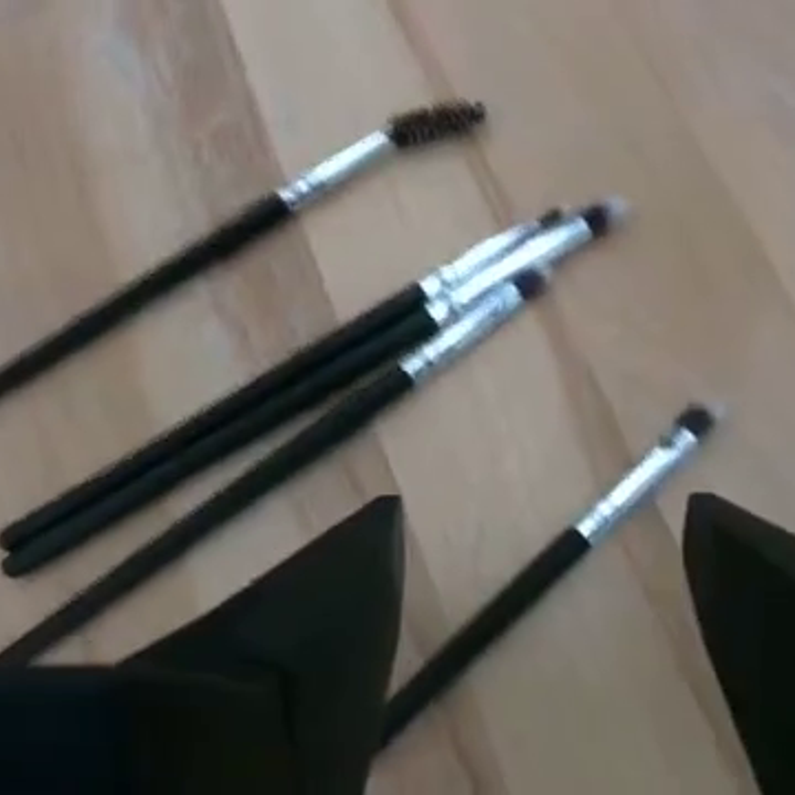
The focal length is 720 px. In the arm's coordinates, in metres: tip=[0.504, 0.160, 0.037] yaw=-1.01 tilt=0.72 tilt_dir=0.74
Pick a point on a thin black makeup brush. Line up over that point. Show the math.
Thin black makeup brush: pixel (447, 120)
Spot straight below the gripper: (550, 550)
Error right in the picture ≈ -0.021 m
Error up in the picture ≈ 0.103 m
Picture right, in the arm's axes = (cos(yaw), sin(yaw)) = (cos(-1.01), sin(-1.01)) = (0.532, -0.847)
Picture up, in the arm's axes = (-sin(yaw), cos(yaw)) = (0.847, 0.532)
Move = error right × picture right + error up × picture up = -0.021 × (0.532, -0.847) + 0.103 × (0.847, 0.532) = (0.076, 0.073) m
Target = tip + move = (0.504, 0.160) + (0.076, 0.073) = (0.580, 0.233) m
Distance to move = √(0.076² + 0.073²) = 0.105 m
Lined up before moving (within 0.02 m)? 0.105 ≥ 0.02, so no
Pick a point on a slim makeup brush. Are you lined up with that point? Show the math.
Slim makeup brush: pixel (535, 257)
Spot straight below the gripper: (550, 550)
Error right in the picture ≈ -0.001 m
Error up in the picture ≈ 0.064 m
Picture right, in the arm's axes = (cos(yaw), sin(yaw)) = (cos(-1.01), sin(-1.01)) = (0.532, -0.847)
Picture up, in the arm's axes = (-sin(yaw), cos(yaw)) = (0.847, 0.532)
Move = error right × picture right + error up × picture up = -0.001 × (0.532, -0.847) + 0.064 × (0.847, 0.532) = (0.054, 0.035) m
Target = tip + move = (0.504, 0.160) + (0.054, 0.035) = (0.558, 0.195) m
Distance to move = √(0.054² + 0.035²) = 0.064 m
Lined up (within 0.02 m)? 0.064 ≥ 0.02, so no
